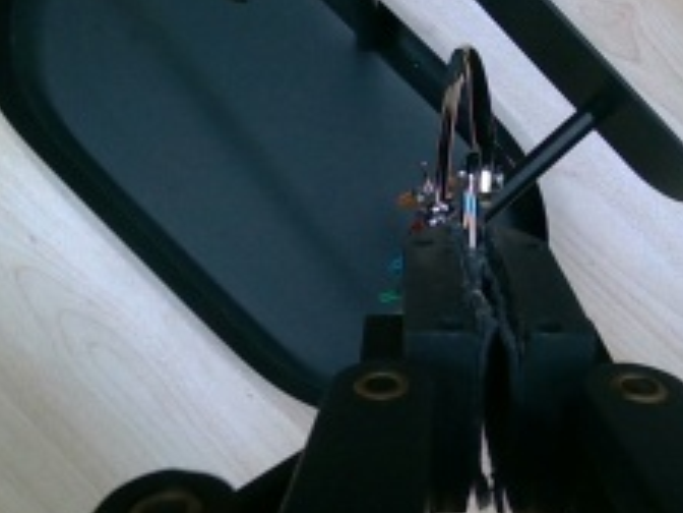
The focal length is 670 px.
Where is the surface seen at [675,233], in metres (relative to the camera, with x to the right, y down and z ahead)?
(0.163, -0.011, 0.307)

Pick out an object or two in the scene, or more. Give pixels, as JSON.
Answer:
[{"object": "thin wire ring", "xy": [464, 102]}]

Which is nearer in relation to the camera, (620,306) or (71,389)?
(620,306)

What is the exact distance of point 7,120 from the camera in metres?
0.340

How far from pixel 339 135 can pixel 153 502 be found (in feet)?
0.895

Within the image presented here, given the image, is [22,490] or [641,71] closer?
[641,71]

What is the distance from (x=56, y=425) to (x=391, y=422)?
311 millimetres

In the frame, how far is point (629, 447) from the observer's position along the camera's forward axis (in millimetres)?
61

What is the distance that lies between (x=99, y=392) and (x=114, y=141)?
12.1cm

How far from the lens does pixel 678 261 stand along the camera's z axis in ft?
1.007

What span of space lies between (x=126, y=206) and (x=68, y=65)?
0.241 ft

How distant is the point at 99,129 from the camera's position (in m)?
0.334

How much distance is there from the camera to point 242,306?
1.069 ft

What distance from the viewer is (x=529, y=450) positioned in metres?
0.079

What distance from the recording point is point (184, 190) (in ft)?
1.081

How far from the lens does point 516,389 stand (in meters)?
0.078

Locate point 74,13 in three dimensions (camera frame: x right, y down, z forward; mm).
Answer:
(-127, -117, 335)

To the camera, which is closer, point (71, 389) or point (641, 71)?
point (641, 71)
